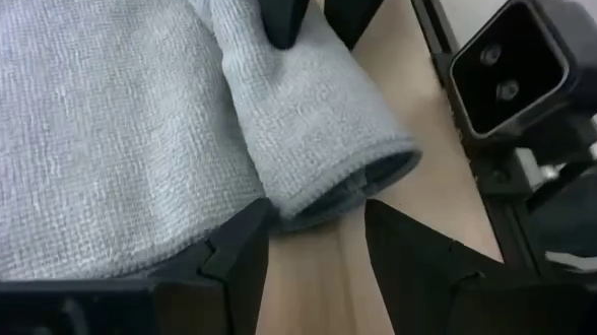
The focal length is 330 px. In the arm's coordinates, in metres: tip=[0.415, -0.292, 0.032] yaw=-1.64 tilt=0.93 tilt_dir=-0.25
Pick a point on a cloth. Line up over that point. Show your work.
Cloth: at (144, 121)
Spot straight below the gripper: (318, 212)
Offset right in the picture ≈ -0.062 m
Offset up in the picture ≈ 0.033 m
Picture right, in the arm's axes = (cos(yaw), sin(yaw)) = (cos(-1.64), sin(-1.64)) = (-0.069, -0.998)
Picture up, in the arm's axes = (-sin(yaw), cos(yaw)) = (0.998, -0.069)
Move = offset right × picture right + offset up × picture up = -0.062 × (-0.069, -0.998) + 0.033 × (0.998, -0.069) = (0.037, 0.060) m
New position = tip + move = (0.415, -0.292) + (0.037, 0.060) = (0.452, -0.232) m
Length of the move = √(0.037² + 0.060²) = 0.070 m
Lined up already (within 0.02 m)? 0.070 ≥ 0.02, so no
